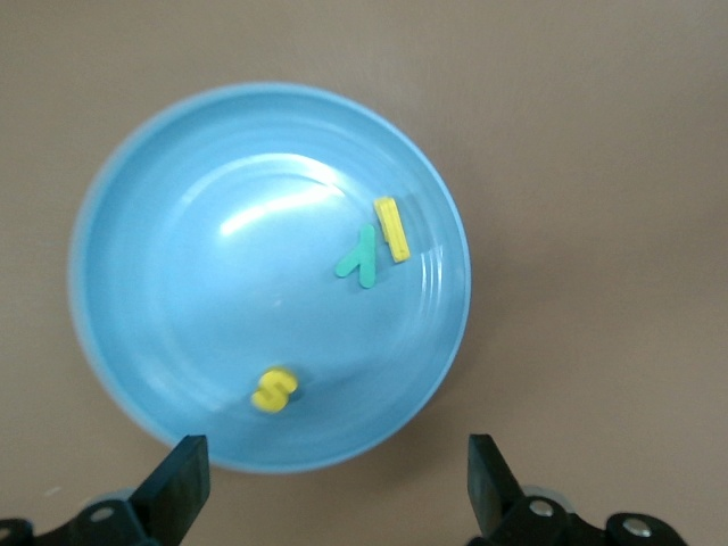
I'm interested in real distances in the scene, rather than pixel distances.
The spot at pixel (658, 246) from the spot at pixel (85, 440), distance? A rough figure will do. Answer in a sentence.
It's about 35 cm.

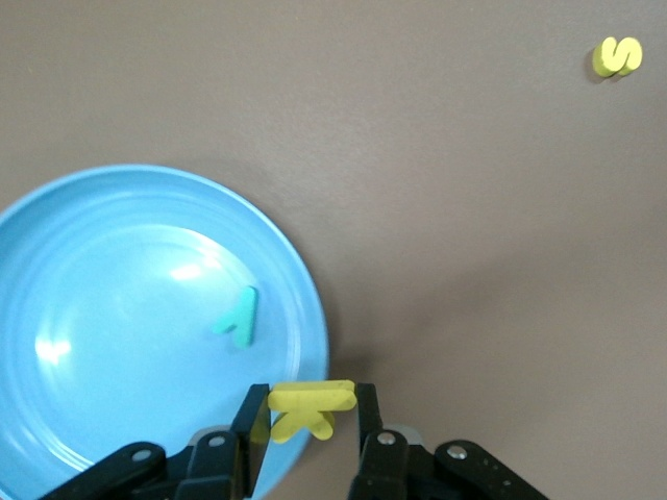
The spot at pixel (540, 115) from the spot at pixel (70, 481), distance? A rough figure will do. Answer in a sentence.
It's about 27 cm.

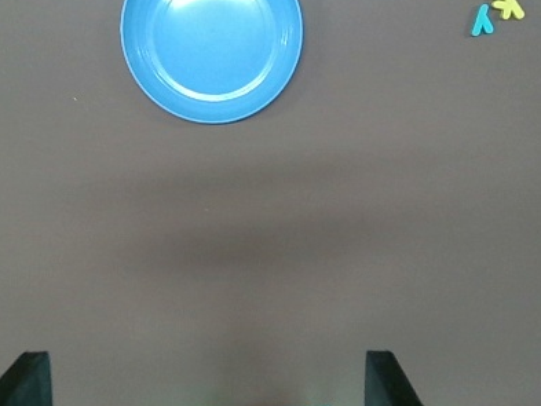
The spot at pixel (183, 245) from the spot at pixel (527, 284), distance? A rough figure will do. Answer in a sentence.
It's about 43 cm.

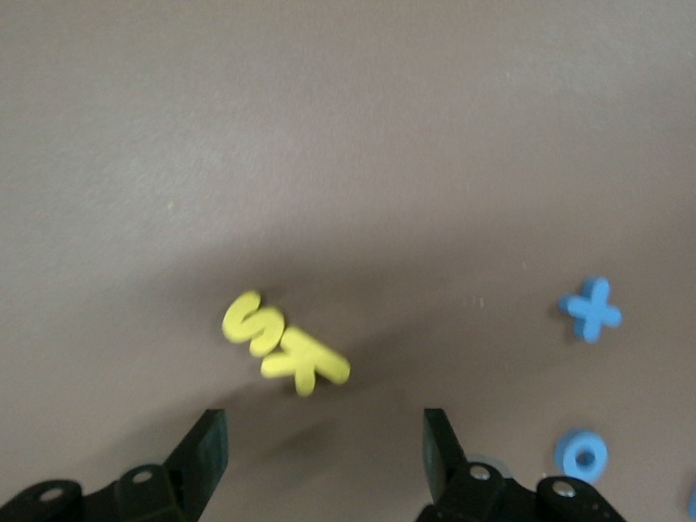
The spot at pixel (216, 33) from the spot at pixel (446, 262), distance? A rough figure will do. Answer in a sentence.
It's about 13 cm.

